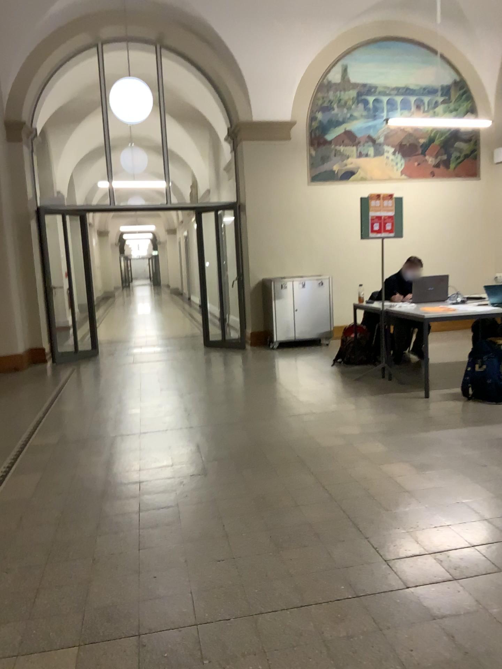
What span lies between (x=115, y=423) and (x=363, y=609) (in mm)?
2891

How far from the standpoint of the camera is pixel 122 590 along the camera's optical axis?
2174 mm

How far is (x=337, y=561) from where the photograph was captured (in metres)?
2.28

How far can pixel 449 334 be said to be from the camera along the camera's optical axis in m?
4.78

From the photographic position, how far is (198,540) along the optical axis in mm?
2523

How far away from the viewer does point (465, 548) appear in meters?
2.33

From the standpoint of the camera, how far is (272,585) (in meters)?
2.15

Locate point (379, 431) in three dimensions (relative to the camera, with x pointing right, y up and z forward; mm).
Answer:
(912, -735, 3938)

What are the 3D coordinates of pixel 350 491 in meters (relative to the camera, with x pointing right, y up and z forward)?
(0.53, -0.87, 2.96)

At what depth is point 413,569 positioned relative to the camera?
219cm

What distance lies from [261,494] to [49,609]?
1228mm

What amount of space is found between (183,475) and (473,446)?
71.7 inches

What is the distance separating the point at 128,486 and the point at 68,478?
433 mm

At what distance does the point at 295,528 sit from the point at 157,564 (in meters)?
0.65

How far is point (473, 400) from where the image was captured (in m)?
4.53

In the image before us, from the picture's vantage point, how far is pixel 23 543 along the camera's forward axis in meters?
2.59

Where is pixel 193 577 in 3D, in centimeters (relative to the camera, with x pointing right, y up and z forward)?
(-23, -100, 223)
